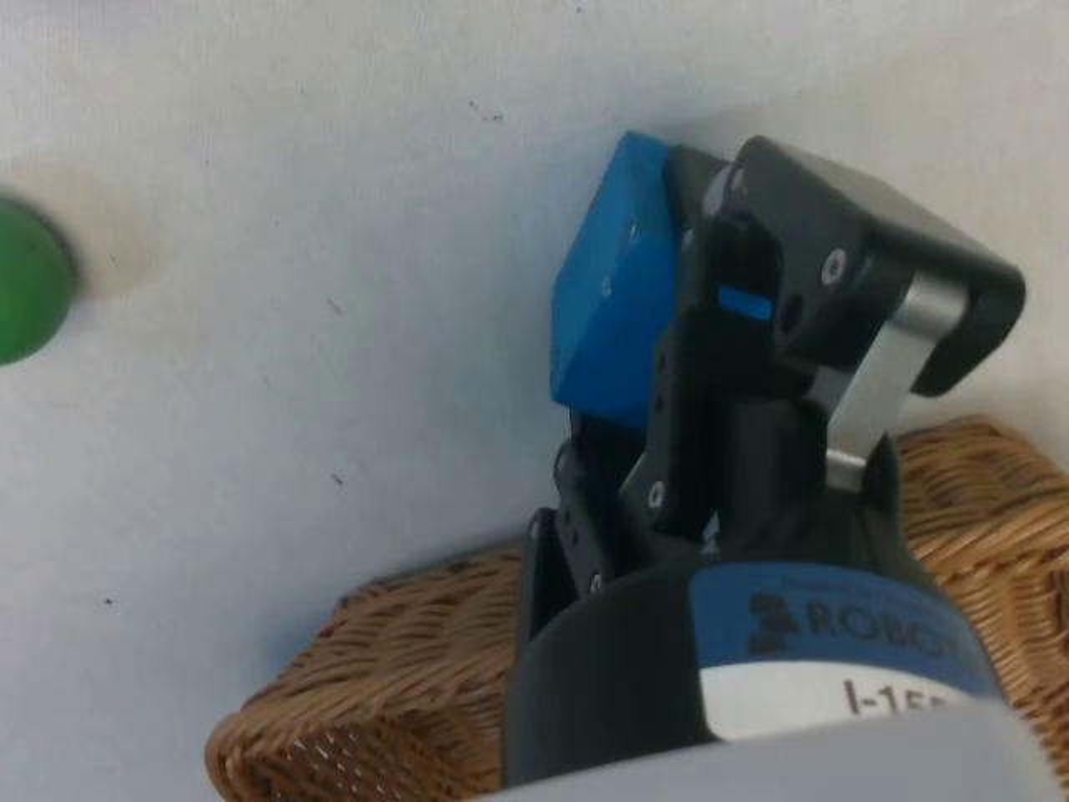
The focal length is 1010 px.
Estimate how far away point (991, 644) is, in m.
0.356
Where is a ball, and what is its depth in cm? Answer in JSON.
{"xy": [25, 281], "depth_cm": 24.7}
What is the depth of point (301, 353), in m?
0.295
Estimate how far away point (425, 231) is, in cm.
26.6
